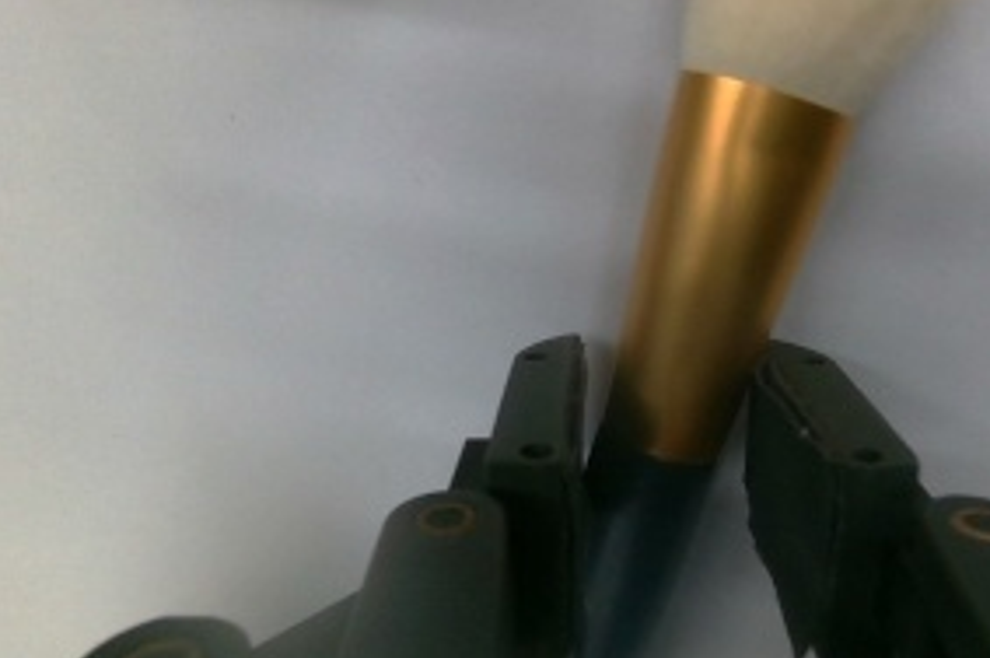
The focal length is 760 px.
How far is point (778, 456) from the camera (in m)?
0.081
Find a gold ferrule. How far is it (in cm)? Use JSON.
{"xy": [753, 141], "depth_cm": 7.4}
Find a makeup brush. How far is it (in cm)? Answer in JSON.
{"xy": [816, 8], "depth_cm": 7.6}
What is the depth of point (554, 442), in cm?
7.4
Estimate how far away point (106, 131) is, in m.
0.112
